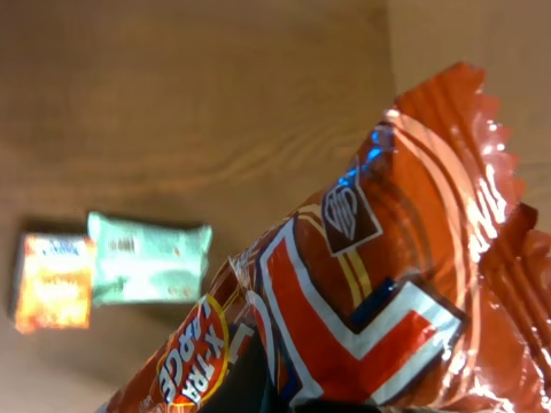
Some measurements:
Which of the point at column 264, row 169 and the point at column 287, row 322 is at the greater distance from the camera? the point at column 264, row 169
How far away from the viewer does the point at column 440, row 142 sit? 6.9cm
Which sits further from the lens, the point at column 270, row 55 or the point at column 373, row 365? the point at column 270, row 55
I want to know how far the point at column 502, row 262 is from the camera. 6.6cm
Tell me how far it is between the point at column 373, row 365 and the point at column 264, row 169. 46.3cm
